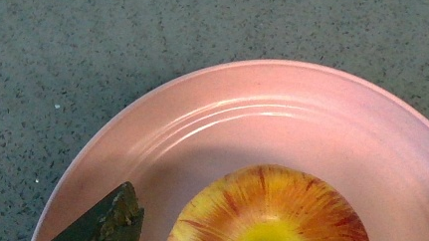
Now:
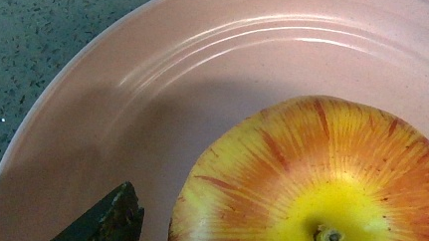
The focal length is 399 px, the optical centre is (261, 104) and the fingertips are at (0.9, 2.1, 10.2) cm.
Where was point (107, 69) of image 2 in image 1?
[119, 142]
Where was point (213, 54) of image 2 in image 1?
[200, 127]
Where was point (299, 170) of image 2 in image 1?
[246, 215]
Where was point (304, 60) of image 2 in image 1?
[269, 130]
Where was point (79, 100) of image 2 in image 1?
[97, 166]
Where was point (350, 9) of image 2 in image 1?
[304, 91]
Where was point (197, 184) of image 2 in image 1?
[181, 225]
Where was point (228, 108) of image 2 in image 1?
[210, 168]
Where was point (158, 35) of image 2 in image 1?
[158, 115]
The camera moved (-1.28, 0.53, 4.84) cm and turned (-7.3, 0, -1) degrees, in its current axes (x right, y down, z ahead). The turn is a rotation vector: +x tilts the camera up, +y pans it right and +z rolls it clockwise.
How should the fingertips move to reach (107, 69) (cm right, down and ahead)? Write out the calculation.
In image 1: (119, 142)
Lens distortion: small
Corrected for the turn = (119, 142) rotated by (7.3, 0, 1) degrees = (119, 89)
Disparity in y = 89 − 69 = 20 px
Pixels from centre = 89 − 104 = -15 px
Depth = (focal length × move down − pixels from centre × move ahead) ÷ disparity = (399 × 0.53 − (-15) × 4.84) ÷ 20 = (211.47 − (-72.6)) ÷ 20 = 284.07 ÷ 20 = 14.2 cm
Right of the camera = (x − centre x) × depth ÷ focal length = (107 − 261) × 14.2 ÷ 399 = -5.5 cm
Down from the camera = (y − centre y) × depth ÷ focal length = (69 − 104) × 14.2 ÷ 399 = -1.2 cm
From the fingertips = (right, down, depth) − fingertips = (-5.5, -1.2, 14.2) − (0.9, 2.1, 10.2) = (-6.4, -3.3, 4.0) cm
Would the fingertips close on that exact spot? no
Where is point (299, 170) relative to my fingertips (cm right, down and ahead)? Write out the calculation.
In image 1: (246, 215)
Lens distortion: small
Corrected for the turn = (246, 215) rotated by (7.3, 0, 1) degrees = (245, 162)
Disparity in x = 245 − 299 = -54 px
Pixels from centre = 245 − 261 = -16 px
Depth = (focal length × move right − pixels from centre × move ahead) ÷ disparity = (399 × (-1.28) − (-16) × 4.84) ÷ (-54) = (-510.72 − (-77.44)) ÷ (-54) = -433.28 ÷ (-54) = 8.0 cm
Right of the camera = (x − centre x) × depth ÷ focal length = (299 − 261) × 8.0 ÷ 399 = 0.8 cm
Down from the camera = (y − centre y) × depth ÷ focal length = (170 − 104) × 8.0 ÷ 399 = 1.3 cm
From the fingertips = (right, down, depth) − fingertips = (0.8, 1.3, 8.0) − (0.9, 2.1, 10.2) = (-0.1, -0.8, -2.2) cm
Would the fingertips close on that exact spot? maybe
